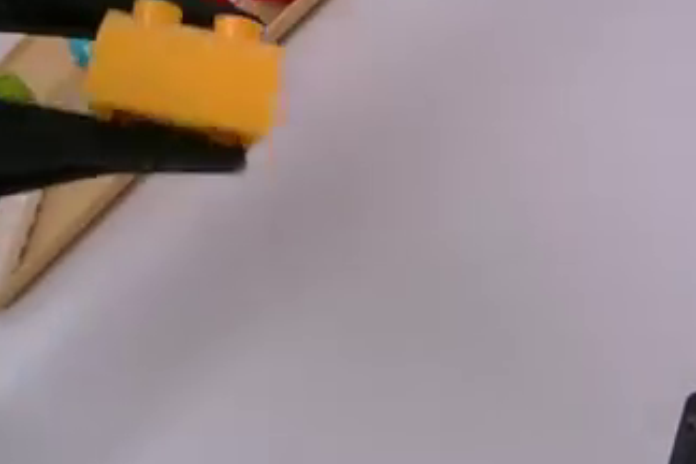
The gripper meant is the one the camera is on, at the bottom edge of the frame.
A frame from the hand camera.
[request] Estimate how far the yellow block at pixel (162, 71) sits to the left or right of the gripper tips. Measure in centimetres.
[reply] About 2.0 cm to the left, I think.
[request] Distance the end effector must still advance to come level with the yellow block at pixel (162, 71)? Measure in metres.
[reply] Looks like 0.068 m.
